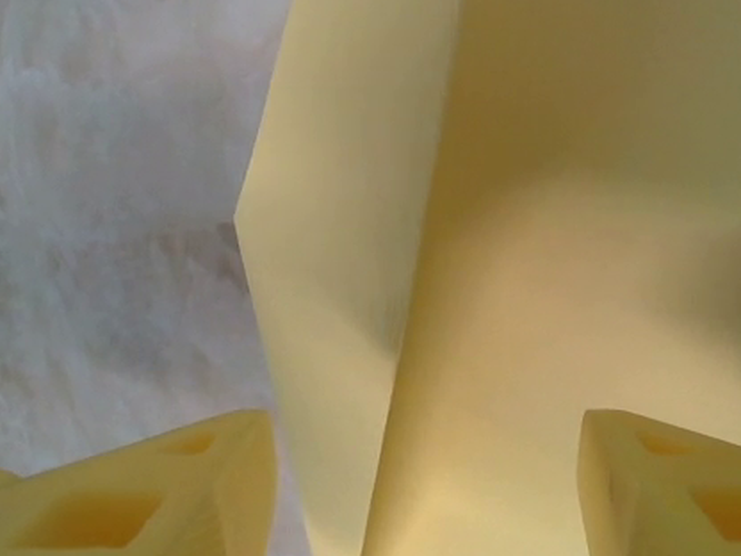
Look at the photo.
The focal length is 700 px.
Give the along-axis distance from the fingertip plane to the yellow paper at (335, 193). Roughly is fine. 7 centimeters
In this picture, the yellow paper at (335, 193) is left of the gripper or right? left
